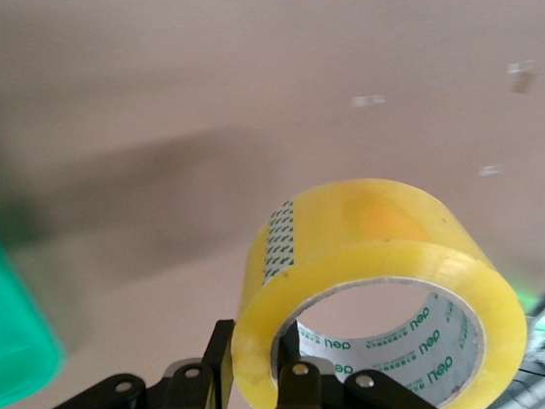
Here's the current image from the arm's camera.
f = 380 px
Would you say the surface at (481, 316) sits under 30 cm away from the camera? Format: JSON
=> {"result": true}
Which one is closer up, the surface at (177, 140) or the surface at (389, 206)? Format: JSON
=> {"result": "surface at (389, 206)"}
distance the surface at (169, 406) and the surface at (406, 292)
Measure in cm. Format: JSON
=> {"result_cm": 49.9}
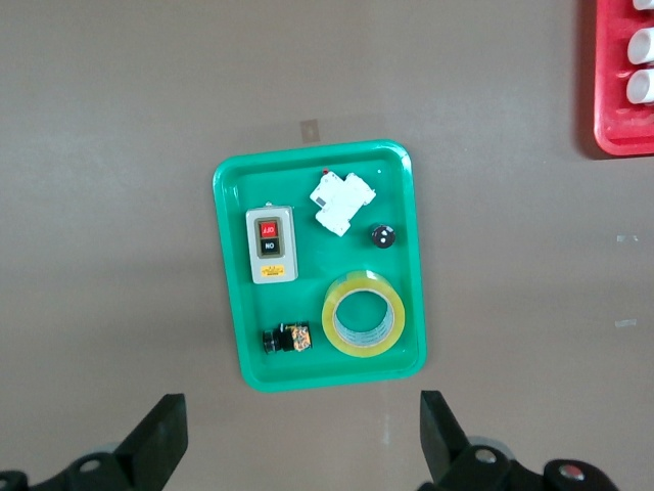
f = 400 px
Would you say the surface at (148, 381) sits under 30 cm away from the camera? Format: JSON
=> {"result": false}
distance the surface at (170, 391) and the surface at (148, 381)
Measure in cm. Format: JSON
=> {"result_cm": 3.5}
